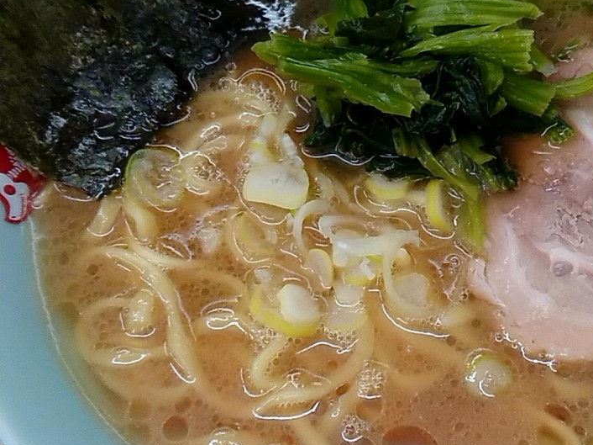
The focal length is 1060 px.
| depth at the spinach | 0.26 m. |
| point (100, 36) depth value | 0.26 m. |
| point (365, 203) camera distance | 0.27 m. |
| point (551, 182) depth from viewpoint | 0.27 m. |
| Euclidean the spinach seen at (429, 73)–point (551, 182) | 0.04 m. |
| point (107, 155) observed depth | 0.28 m. |
